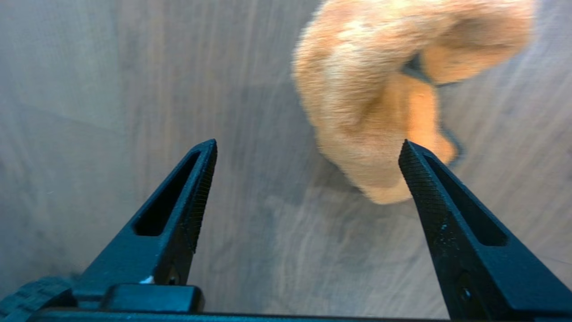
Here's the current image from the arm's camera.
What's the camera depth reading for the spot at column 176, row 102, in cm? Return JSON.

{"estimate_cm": 24.1}

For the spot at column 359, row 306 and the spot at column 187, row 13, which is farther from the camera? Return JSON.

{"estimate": "spot at column 359, row 306"}

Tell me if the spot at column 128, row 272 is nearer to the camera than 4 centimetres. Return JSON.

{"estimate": false}

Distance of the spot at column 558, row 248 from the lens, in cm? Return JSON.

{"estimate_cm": 20.4}

